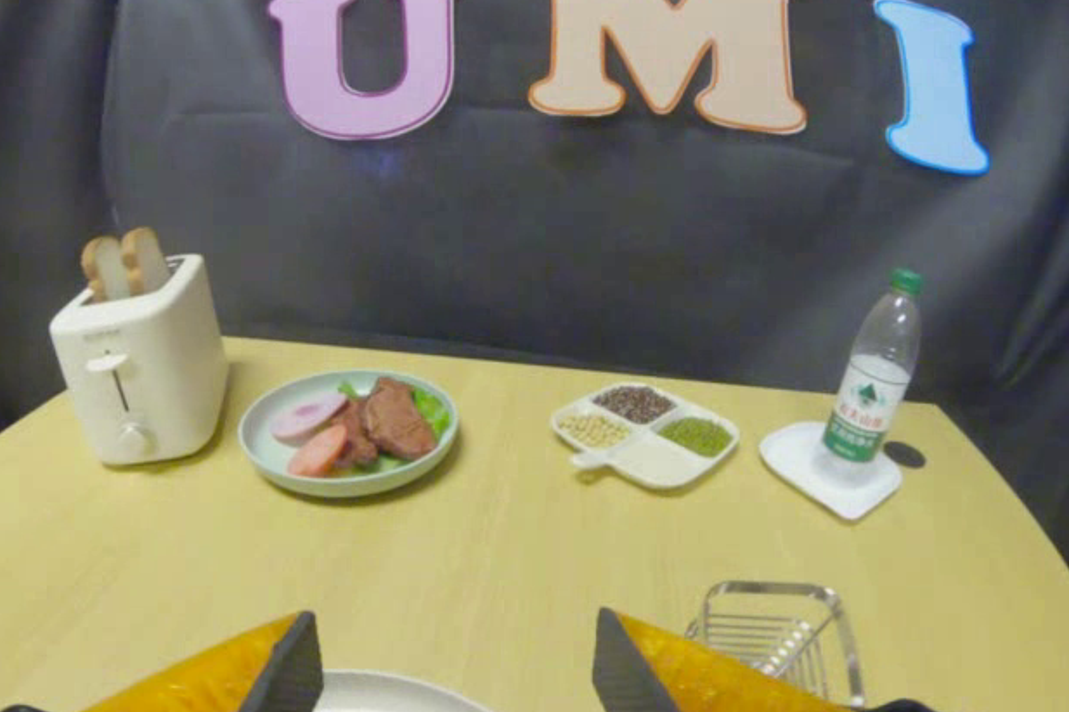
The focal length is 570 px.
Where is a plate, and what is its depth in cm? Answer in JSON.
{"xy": [335, 487], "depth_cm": 42.9}
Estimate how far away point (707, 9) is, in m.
0.478
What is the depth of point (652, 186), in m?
0.614
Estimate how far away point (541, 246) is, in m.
0.683
